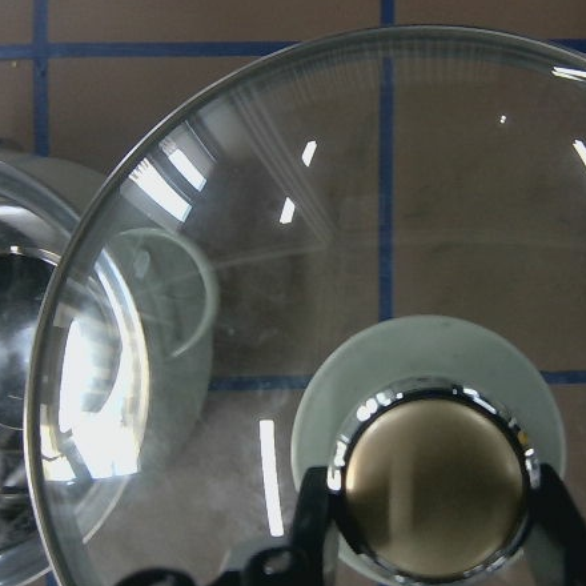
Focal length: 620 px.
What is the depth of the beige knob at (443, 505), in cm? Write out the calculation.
Actual size ≈ 4.0 cm
Endpoints: (395, 408), (475, 567)
Size in pixels = √((475 - 395)² + (567 - 408)²) = 178 px
Depth = focal length × actual size / size in pixels = 620 × 4.0 / 178 = 13.9 cm
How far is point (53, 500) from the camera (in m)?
0.20
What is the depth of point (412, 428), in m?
0.14
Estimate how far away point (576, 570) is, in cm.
11.3
